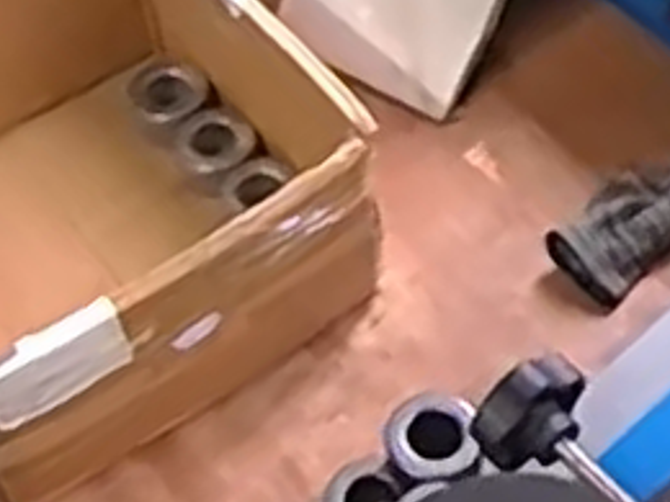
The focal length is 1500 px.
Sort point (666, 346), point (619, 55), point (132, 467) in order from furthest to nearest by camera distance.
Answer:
point (619, 55) > point (132, 467) > point (666, 346)

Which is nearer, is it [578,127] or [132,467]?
[132,467]

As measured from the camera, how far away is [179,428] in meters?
1.035

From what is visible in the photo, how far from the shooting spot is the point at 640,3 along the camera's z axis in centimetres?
109.3

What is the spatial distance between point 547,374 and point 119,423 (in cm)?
35.2

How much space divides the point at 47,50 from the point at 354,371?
34.8 centimetres

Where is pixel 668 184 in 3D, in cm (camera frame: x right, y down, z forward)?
(24.6, -4.9, 109.0)

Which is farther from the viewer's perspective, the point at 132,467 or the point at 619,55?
the point at 619,55

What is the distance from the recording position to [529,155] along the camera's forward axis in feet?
3.817

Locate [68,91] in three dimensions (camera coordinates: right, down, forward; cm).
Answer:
(-21.1, -12.7, 119.7)

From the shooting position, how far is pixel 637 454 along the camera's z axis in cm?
79.5

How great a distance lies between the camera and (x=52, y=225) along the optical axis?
3.768 ft

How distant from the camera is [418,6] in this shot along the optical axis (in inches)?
47.67

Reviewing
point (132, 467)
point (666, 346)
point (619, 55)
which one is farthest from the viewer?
point (619, 55)

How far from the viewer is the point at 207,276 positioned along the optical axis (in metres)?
0.932

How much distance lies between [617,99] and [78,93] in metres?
0.437

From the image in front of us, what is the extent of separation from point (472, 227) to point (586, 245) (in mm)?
92

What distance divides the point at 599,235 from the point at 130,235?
1.150 feet

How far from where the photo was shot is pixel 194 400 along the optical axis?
1015mm

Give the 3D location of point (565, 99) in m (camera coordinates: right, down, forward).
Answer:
(0.190, -0.125, 1.221)

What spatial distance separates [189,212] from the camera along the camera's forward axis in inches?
44.89

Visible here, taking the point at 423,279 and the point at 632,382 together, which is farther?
the point at 423,279

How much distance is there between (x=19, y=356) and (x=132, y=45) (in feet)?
1.252
